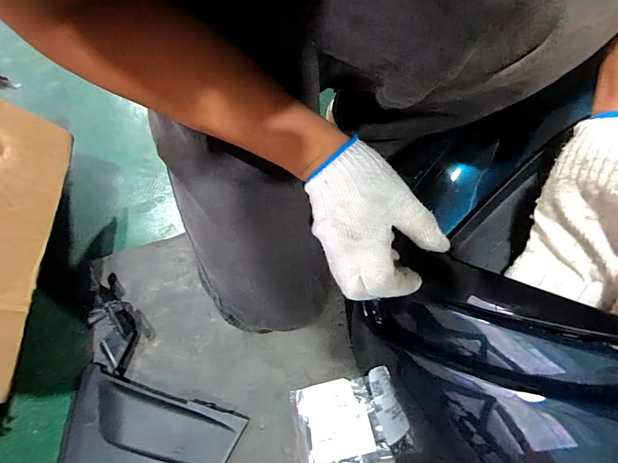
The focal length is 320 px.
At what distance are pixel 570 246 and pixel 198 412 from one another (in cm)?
42.7

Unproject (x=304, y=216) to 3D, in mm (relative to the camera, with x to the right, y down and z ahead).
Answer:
(-5, -17, 363)

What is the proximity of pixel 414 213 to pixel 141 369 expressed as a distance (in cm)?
41.0

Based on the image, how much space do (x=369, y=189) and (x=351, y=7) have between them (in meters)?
0.141

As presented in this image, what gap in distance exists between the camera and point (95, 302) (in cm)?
49.2

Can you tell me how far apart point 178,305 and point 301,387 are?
22.1cm

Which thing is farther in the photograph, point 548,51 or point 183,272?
point 183,272

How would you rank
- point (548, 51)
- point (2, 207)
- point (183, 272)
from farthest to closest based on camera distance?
point (183, 272), point (2, 207), point (548, 51)

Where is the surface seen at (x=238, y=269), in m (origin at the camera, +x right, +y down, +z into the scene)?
(-0.077, 0.042, 0.361)

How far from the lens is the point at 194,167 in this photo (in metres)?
0.336

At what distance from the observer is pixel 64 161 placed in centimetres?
51.8

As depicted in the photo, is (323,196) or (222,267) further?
(222,267)

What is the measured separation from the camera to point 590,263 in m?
0.214

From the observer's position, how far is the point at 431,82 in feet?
0.701

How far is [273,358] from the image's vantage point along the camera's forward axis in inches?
17.55

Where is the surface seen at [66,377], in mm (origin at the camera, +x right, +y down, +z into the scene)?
(-369, 222, 505)

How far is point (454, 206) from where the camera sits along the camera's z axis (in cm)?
37.2

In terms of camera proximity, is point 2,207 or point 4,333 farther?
point 2,207

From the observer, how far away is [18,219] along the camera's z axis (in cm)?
42.1

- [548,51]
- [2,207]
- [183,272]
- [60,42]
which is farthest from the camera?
[183,272]

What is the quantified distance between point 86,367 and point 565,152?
585 mm

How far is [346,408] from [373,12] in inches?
16.14

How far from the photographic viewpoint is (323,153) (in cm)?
27.7
